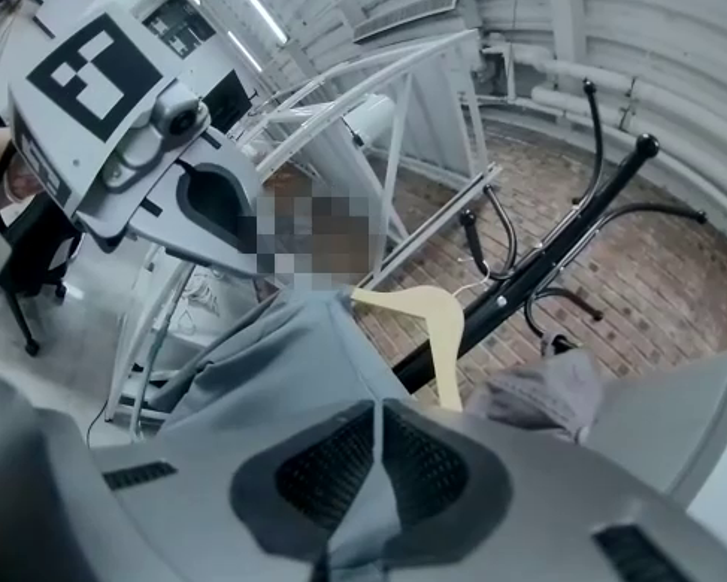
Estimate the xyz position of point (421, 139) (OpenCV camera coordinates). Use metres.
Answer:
(0.278, -0.750, 0.960)

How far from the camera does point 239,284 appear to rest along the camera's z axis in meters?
1.203

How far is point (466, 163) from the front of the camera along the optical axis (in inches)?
32.79

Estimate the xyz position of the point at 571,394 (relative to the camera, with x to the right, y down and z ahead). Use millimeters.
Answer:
(183, 95, 145)

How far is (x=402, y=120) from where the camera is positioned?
1.786ft

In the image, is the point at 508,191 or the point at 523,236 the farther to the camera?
the point at 508,191

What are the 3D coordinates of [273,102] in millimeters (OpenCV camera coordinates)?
(-1131, -2278, 2172)

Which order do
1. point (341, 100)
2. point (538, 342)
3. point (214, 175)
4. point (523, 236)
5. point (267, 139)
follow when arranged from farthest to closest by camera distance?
1. point (267, 139)
2. point (523, 236)
3. point (538, 342)
4. point (341, 100)
5. point (214, 175)

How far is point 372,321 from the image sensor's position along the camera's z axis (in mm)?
965

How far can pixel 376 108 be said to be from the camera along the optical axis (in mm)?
685

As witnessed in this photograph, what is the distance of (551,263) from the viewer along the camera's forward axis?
25.2cm

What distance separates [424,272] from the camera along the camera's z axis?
3.079 feet

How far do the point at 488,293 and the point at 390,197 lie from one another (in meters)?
0.528

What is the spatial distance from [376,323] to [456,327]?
2.350 feet

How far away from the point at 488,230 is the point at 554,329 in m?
0.478

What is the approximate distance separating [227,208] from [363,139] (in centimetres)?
75.1

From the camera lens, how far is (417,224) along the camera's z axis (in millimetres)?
1050

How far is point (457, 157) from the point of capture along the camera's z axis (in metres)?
0.850

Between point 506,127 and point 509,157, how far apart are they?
12.79 inches

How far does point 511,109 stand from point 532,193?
0.802m

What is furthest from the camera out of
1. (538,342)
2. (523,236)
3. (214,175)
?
(523,236)

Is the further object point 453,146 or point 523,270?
point 453,146
